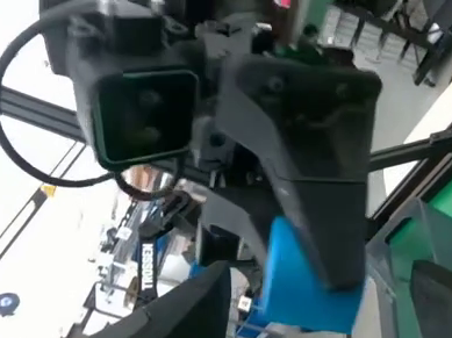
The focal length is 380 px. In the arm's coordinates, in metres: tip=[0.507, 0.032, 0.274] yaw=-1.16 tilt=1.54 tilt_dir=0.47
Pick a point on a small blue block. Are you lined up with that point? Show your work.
Small blue block: at (298, 303)
Going straight down, the gripper lands at: (329, 277)
Error right in the image ≈ -0.015 m
Error up in the image ≈ 0.004 m
Image right, in the arm's axes = (cos(yaw), sin(yaw)) = (cos(-1.16), sin(-1.16)) = (0.399, -0.917)
Image up, in the arm's axes = (-sin(yaw), cos(yaw)) = (0.917, 0.399)
Move = error right × image right + error up × image up = -0.015 × (0.399, -0.917) + 0.004 × (0.917, 0.399) = (-0.002, 0.015) m
New position = tip + move = (0.507, 0.032) + (-0.002, 0.015) = (0.505, 0.047) m
Distance to move = √((-0.002)² + 0.015²) = 0.015 m
Lined up (within 0.02 m)? 0.015 < 0.02, so yes
